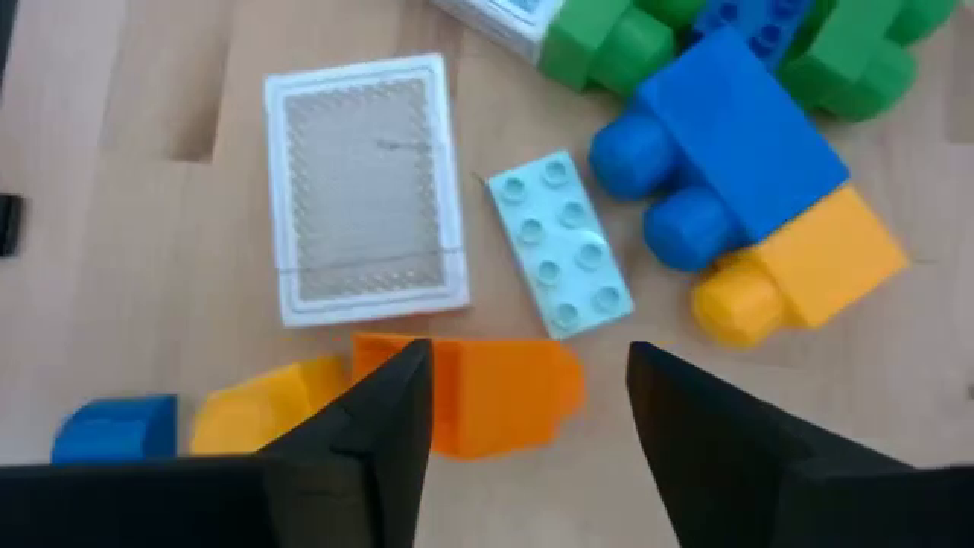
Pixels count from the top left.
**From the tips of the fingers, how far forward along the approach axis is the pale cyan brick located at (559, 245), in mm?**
69mm

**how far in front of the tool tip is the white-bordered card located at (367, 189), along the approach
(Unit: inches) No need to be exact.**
3in

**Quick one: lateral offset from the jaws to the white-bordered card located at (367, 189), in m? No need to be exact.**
left by 0.05m

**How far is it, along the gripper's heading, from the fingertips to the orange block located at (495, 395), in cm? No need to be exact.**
2cm

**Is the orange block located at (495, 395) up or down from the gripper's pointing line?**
down

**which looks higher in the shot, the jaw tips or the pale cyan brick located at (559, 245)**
the pale cyan brick located at (559, 245)

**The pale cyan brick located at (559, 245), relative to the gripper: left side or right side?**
right

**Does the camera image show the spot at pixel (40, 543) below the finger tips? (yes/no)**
yes

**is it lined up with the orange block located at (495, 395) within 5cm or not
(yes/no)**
yes

